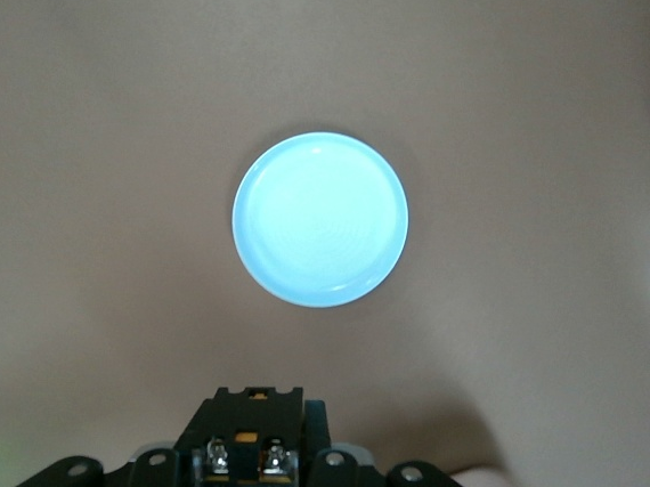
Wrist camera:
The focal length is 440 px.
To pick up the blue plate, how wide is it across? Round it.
around 19 centimeters
